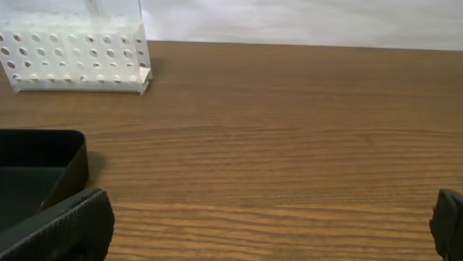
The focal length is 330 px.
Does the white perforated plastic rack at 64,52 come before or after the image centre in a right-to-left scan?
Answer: after
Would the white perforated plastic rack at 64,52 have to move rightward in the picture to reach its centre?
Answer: yes
